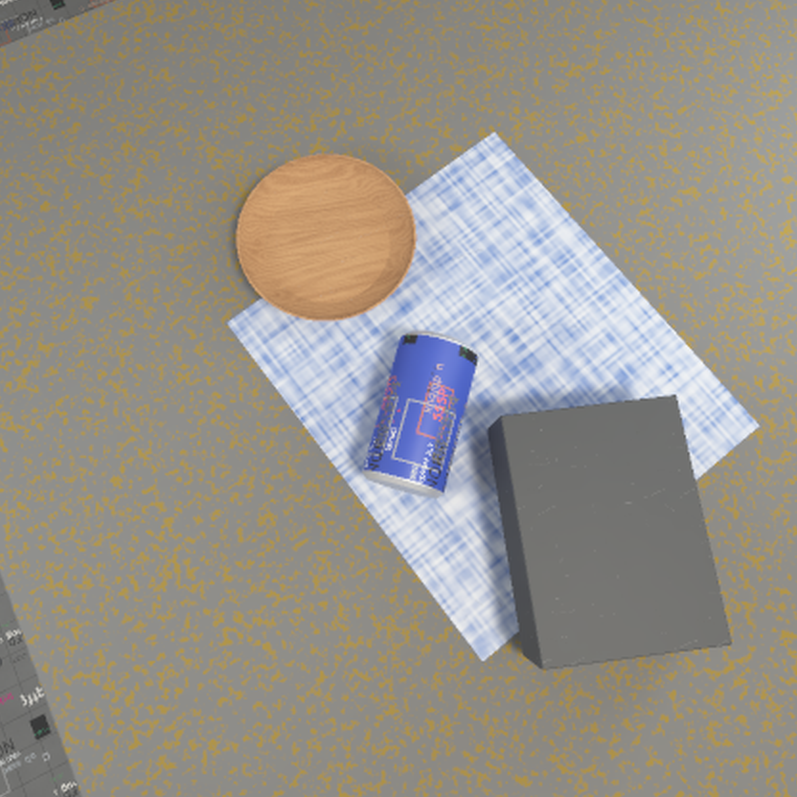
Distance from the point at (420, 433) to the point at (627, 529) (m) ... 0.165
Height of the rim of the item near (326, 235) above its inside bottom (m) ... 0.018
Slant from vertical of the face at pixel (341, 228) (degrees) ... 90
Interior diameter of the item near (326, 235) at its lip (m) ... 0.152
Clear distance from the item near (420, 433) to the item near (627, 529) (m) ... 0.024
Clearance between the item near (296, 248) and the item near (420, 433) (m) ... 0.037
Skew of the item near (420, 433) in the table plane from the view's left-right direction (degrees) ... 75
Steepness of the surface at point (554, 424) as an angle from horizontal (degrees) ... 0
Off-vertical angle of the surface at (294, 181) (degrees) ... 54
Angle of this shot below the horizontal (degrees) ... 79
